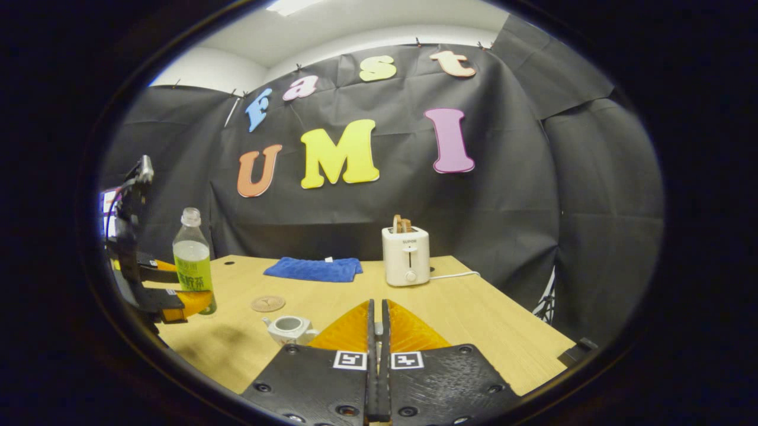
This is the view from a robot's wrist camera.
Q1. Under the convention that brightness falls off with distance from the lens in a depth image, which object shows up more dimly, the small white teapot at x=291, y=330 or the white toaster at x=406, y=244?
A1. The white toaster.

Q2. If every pixel's x is replaced by image width minus x, does the white toaster at x=406, y=244 then sit to the right or left of the small white teapot at x=291, y=330?
A2. Left.

Q3. Suppose something hits the white toaster at x=406, y=244 on the side opposite the small white teapot at x=291, y=330. Does the white toaster at x=406, y=244 move right or left in the image?
A3. Left.

Q4. Suppose a person claims the white toaster at x=406, y=244 is farther from the lens than the small white teapot at x=291, y=330. Is that person right or wrong?
A4. Right.

